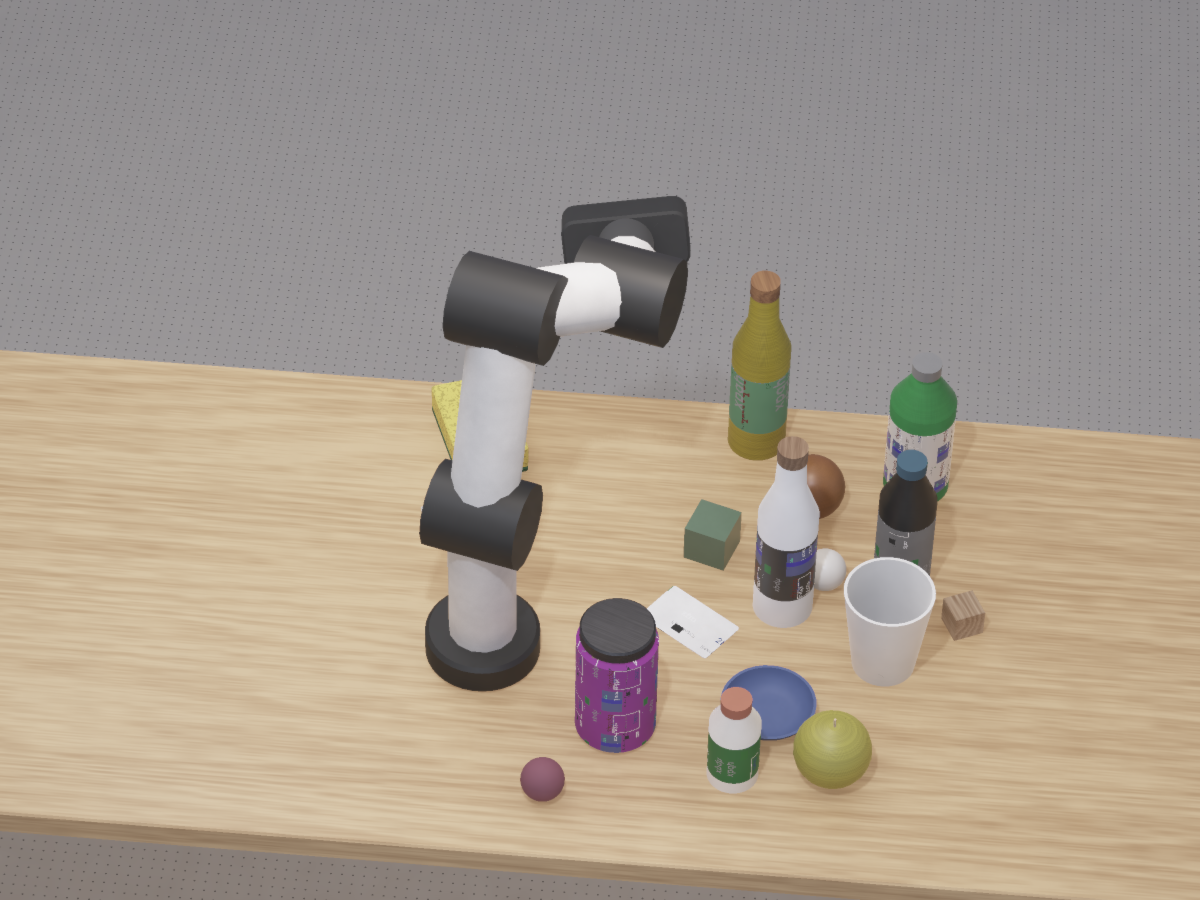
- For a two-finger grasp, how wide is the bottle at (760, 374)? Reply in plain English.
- I'd estimate 0.06 metres.
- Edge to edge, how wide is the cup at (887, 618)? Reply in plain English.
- Roughly 0.08 metres.
